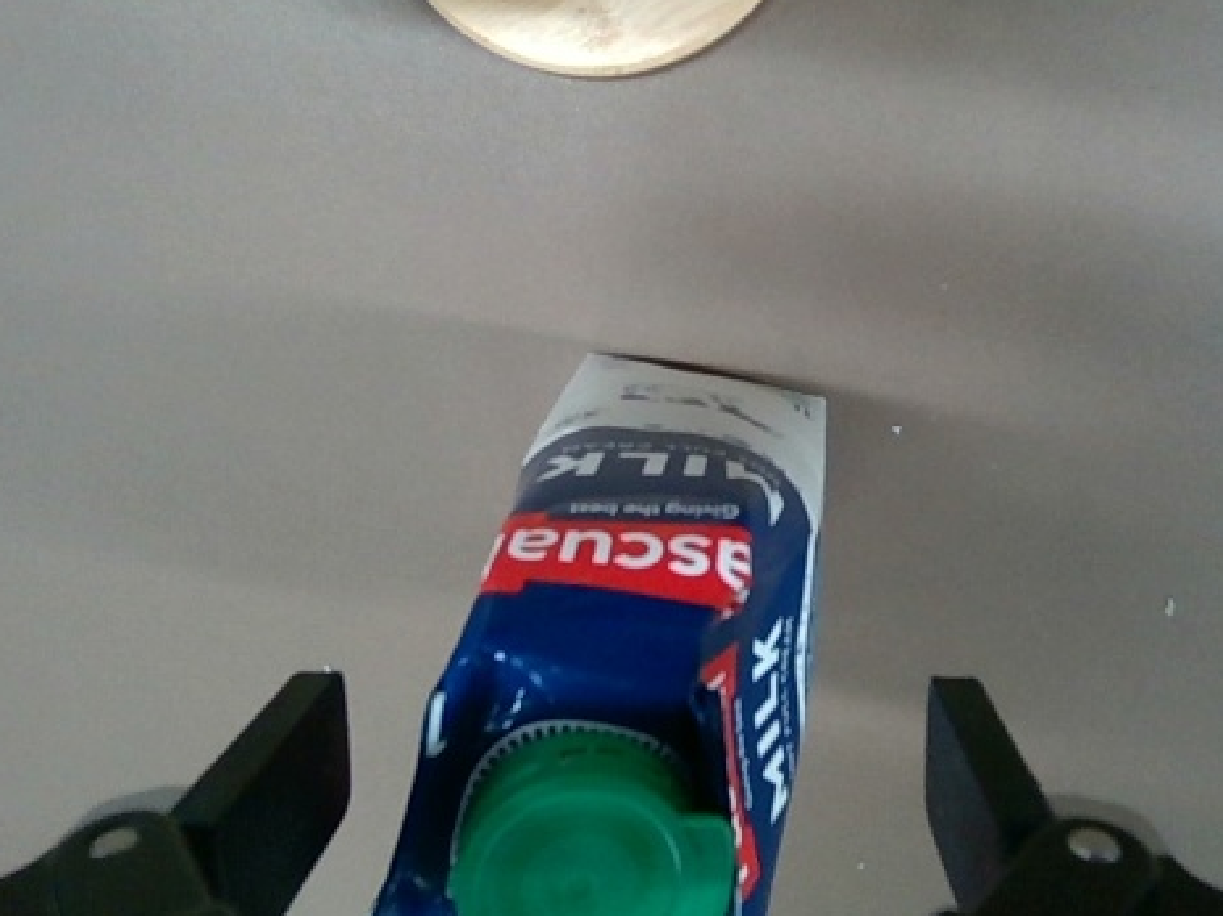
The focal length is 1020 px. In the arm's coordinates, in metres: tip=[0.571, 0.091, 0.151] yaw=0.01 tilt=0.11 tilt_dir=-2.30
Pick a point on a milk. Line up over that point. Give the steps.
Milk: at (653, 569)
Going straight down, the gripper lands at: (636, 739)
Offset right in the picture: about 0.005 m
Offset up in the picture: about 0.033 m
Picture right, in the arm's axes = (cos(yaw), sin(yaw)) = (cos(0.01), sin(0.01)) = (1.000, 0.010)
Picture up, in the arm's axes = (-sin(yaw), cos(yaw)) = (-0.010, 1.000)
Move = offset right * picture right + offset up * picture up = 0.005 * (1.000, 0.010) + 0.033 * (-0.010, 1.000) = (0.005, 0.033) m
Goal = tip + move = (0.571, 0.091) + (0.005, 0.033) = (0.576, 0.124) m
Length of the move = sqrt(0.005^2 + 0.033^2) = 0.033 m
Lined up before the move (within 0.02 m)? 0.033 >= 0.02, so no
